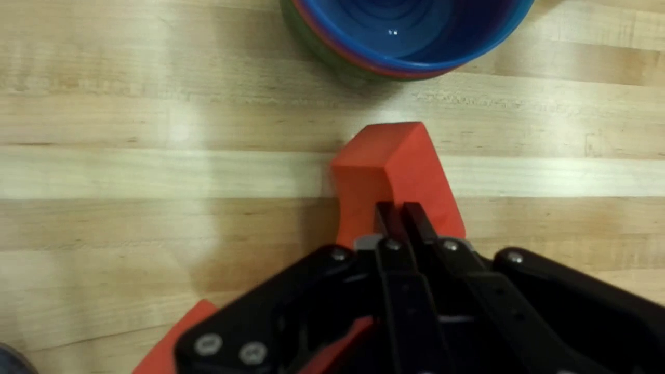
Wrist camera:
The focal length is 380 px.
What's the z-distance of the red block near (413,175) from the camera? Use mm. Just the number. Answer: 172
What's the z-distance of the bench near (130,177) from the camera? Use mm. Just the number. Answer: 199
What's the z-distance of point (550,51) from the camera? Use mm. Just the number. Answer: 257
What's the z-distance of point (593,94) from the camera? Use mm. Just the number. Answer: 266
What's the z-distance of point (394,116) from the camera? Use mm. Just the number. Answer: 232
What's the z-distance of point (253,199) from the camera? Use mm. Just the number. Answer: 212
